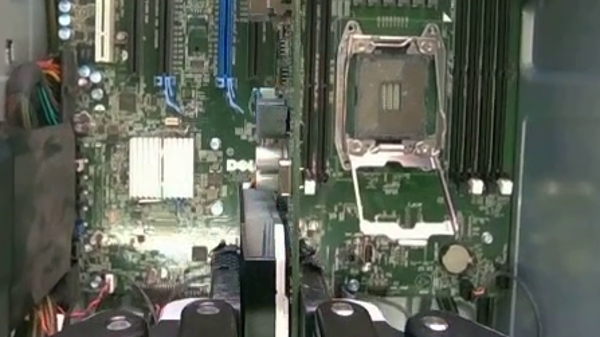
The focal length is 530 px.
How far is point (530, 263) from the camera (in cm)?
35.2
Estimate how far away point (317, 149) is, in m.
0.367
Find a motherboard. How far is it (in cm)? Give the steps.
Location: (408, 28)
Edge pixels: (78, 78), (516, 78)
Apparent size = 516 − 78 = 438 px
True size ≈ 30.4 cm
Depth = focal length × true size / apparent size = 530 × 30.4 / 438 = 36.8 cm
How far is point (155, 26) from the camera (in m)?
0.363
